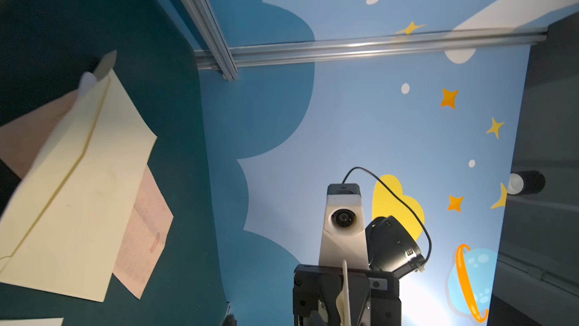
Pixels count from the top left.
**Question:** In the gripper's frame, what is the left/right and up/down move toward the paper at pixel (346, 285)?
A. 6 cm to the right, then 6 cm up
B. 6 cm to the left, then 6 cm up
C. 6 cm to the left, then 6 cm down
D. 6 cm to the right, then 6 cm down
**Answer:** D

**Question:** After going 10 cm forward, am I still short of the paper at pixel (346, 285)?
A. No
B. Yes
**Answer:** A

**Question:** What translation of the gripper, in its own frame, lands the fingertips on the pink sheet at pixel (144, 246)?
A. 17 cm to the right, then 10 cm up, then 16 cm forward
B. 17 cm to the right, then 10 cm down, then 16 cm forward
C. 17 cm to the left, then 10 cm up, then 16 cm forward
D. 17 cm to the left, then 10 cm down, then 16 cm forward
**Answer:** D

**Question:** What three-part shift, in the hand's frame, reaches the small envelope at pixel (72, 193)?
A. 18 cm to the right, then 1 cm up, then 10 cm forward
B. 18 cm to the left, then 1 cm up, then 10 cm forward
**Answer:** B

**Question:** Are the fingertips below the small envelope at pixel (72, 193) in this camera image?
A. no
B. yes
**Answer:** B

